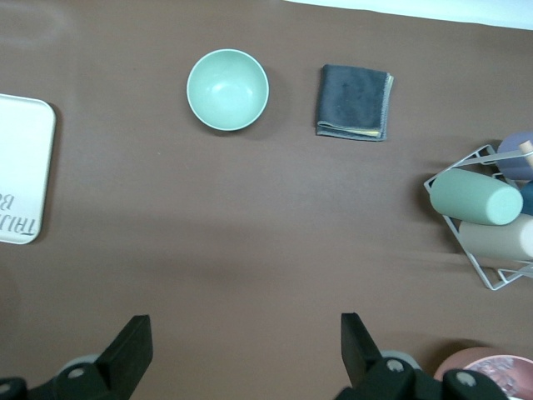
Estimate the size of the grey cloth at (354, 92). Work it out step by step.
Real span ~ 12.6 cm
Edge pixels: (349, 139), (358, 67)
Apparent span = sqrt((358 - 349)**2 + (139 - 67)**2) = 73 px
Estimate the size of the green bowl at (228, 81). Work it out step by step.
Real span ~ 13.6 cm
Edge pixels: (186, 90), (268, 90)
Apparent span = 268 - 186 = 82 px
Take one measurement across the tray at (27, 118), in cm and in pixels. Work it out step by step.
Real span ~ 26.4 cm
Edge pixels: (27, 98), (27, 242)
Apparent span = 242 - 98 = 144 px
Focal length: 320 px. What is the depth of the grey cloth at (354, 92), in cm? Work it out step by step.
Distance = focal length * real span / apparent span = 320 * 12.6 / 73 = 55.2 cm
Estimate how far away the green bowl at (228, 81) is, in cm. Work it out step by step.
Distance = focal length * real span / apparent span = 320 * 13.6 / 82 = 53.1 cm
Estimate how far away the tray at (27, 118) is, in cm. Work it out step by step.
Distance = focal length * real span / apparent span = 320 * 26.4 / 144 = 58.7 cm
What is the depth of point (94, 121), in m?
0.587
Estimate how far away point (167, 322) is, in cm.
58.7
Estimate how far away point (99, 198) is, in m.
0.588
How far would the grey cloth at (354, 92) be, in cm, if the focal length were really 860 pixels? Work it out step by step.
Distance = focal length * real span / apparent span = 860 * 12.6 / 73 = 148.4 cm
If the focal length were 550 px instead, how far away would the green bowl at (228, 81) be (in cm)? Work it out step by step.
Distance = focal length * real span / apparent span = 550 * 13.6 / 82 = 91.2 cm
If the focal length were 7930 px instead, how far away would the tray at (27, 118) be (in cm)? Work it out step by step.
Distance = focal length * real span / apparent span = 7930 * 26.4 / 144 = 1453.8 cm
